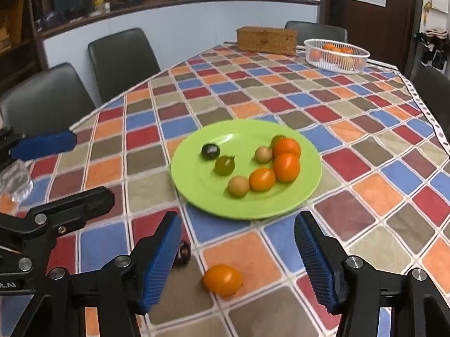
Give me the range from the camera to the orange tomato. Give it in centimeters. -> 30.2cm
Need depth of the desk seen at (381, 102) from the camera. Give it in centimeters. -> 57.0cm
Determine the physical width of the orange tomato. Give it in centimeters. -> 3.4cm
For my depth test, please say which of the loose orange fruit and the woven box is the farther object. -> the woven box
